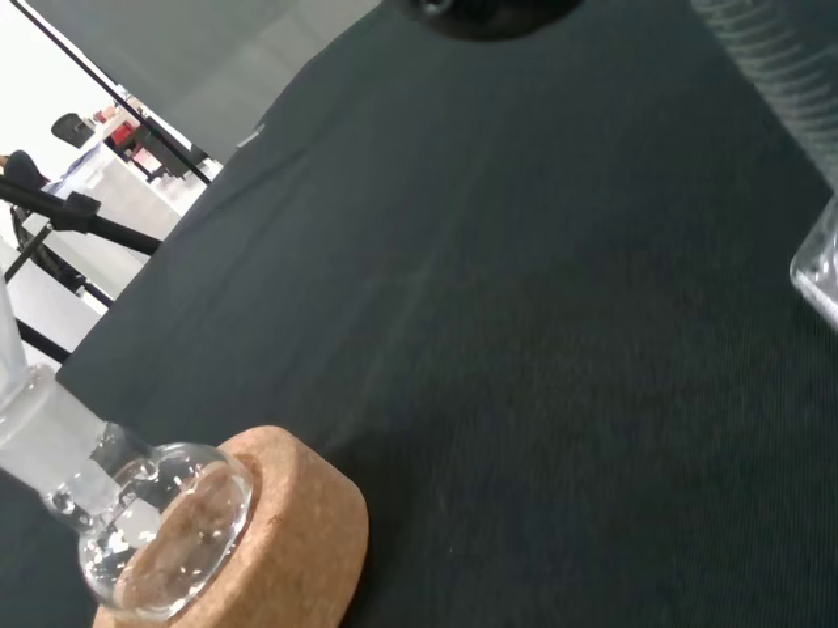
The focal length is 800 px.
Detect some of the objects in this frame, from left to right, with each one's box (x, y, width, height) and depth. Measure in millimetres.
- black metal stand: [0, 175, 160, 81]; 791 mm
- black plastic part: [50, 192, 51, 41]; 791 mm
- black office chair: [51, 113, 43, 35]; 5300 mm
- cork ring stand: [93, 427, 275, 201]; 200 mm

